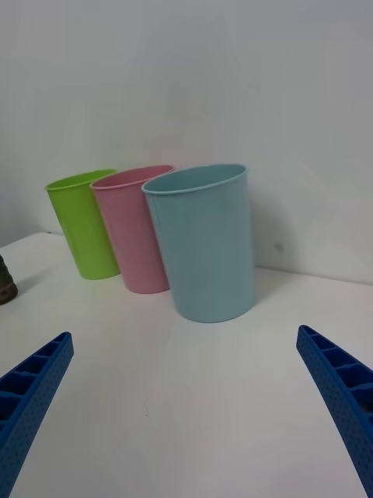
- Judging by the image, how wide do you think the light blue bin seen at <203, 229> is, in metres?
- 0.138 m
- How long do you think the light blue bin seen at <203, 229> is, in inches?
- 10.4 in
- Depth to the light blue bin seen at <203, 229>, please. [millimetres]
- 418 mm
